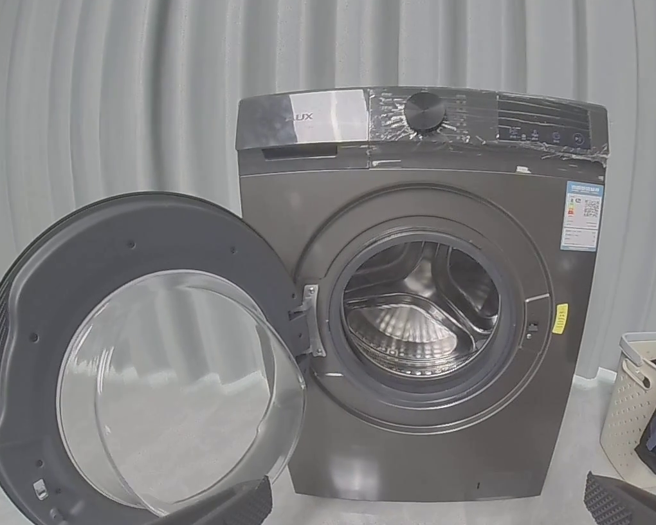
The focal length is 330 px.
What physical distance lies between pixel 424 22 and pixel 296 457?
1212 mm

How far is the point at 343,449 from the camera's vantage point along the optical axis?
62.5 cm

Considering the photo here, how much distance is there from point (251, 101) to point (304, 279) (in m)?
0.30

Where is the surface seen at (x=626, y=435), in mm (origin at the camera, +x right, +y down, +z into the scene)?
(707, 412, 525)

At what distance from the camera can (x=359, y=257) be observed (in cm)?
53.5

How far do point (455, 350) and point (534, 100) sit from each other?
0.60 meters

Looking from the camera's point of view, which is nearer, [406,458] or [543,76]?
[406,458]

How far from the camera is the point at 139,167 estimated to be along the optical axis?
1.12m

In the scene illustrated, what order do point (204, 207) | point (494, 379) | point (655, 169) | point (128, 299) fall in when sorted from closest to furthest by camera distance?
1. point (128, 299)
2. point (204, 207)
3. point (494, 379)
4. point (655, 169)

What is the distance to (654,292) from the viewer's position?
860 mm

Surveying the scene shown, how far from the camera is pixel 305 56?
3.138 feet

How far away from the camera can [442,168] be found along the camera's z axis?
0.47 metres

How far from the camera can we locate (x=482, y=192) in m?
0.46

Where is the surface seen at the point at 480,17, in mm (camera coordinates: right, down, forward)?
(407, -770, 842)

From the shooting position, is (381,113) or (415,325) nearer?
(381,113)

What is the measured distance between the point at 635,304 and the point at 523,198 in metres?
0.94

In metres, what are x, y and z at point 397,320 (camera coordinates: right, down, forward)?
(0.175, 0.147, 0.841)

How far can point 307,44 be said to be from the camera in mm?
948

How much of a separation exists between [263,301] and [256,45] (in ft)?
2.96

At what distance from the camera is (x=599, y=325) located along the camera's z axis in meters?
0.91

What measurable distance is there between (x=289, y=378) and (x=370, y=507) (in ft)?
1.57

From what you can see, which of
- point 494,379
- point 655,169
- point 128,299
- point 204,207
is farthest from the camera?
point 655,169
